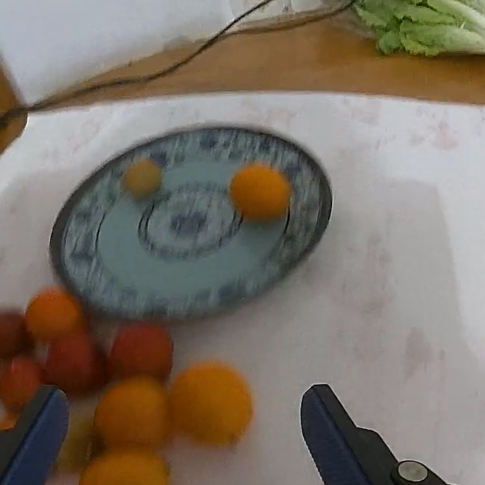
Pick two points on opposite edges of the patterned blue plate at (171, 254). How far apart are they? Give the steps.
Actual size: about 17.3 cm
Edges: (55, 269), (327, 178)
Size in pixels = sqrt((327 - 55)^2 + (269 - 178)^2) = 287 px
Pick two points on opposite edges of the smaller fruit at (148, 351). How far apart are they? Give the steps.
Actual size: about 2.8 cm
Edges: (111, 348), (172, 353)
Size in pixels = sqrt((172 - 111)^2 + (353 - 348)^2) = 61 px
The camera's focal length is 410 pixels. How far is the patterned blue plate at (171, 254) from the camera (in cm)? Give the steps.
Depth = focal length * actual size / size in pixels = 410 * 17.3 / 287 = 24.7 cm
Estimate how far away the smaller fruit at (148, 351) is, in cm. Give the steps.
Depth = focal length * actual size / size in pixels = 410 * 2.8 / 61 = 18.8 cm
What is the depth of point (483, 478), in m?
0.121
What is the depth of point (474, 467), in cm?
12.6
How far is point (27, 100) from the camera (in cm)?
51.6
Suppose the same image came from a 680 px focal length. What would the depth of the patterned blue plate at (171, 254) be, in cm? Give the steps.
Depth = focal length * actual size / size in pixels = 680 * 17.3 / 287 = 41.0 cm
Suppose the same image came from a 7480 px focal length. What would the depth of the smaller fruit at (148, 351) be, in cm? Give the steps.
Depth = focal length * actual size / size in pixels = 7480 * 2.8 / 61 = 343.3 cm
